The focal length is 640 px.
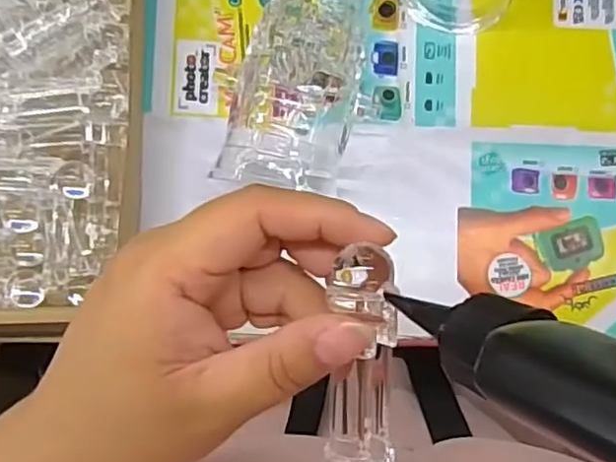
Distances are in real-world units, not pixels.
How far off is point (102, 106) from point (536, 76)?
0.279m

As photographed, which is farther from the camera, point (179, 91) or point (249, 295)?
point (179, 91)

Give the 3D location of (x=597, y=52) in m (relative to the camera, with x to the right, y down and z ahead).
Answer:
(0.203, -0.125, 0.426)

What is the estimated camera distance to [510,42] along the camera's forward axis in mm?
430

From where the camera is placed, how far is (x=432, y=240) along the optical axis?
0.423m

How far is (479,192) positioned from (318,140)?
113mm

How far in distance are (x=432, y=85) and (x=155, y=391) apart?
310mm

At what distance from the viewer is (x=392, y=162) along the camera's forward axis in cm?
43.0

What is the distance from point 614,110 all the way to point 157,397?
366 mm

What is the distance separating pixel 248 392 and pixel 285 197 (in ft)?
0.195

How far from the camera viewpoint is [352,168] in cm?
43.1

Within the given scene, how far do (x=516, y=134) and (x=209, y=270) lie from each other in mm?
296

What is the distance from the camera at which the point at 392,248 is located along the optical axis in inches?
16.84

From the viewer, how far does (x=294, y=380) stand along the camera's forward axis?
0.615 ft

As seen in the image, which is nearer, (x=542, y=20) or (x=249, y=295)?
(x=249, y=295)

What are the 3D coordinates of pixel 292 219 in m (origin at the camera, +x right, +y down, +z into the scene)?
(-0.004, -0.003, 0.193)

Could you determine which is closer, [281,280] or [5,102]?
[281,280]

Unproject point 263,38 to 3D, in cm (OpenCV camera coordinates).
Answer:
(-2.5, -11.7, 40.3)

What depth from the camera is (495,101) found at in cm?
42.7

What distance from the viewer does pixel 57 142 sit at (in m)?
0.438

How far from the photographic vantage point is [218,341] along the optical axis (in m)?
0.203
